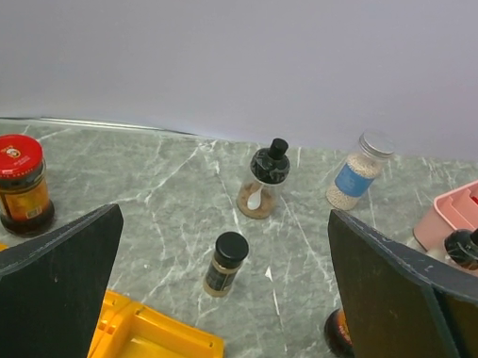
### Looking at this photo, what's the depth of the red-lid jar seen at x=16, y=184, in m?
0.421

### Looking at this photo, what's the depth of the black-capped spice jar seen at x=224, y=264, in m?
0.443

### Looking at this photo, what's the depth of the spoon, in m?
0.586

### Looking at this photo, what's the depth of the blue-label jar seen at x=358, y=174, in m?
0.610

### Would you mind estimating how wide the black-capped spice jar seen at x=224, y=264 is, in m?
0.036

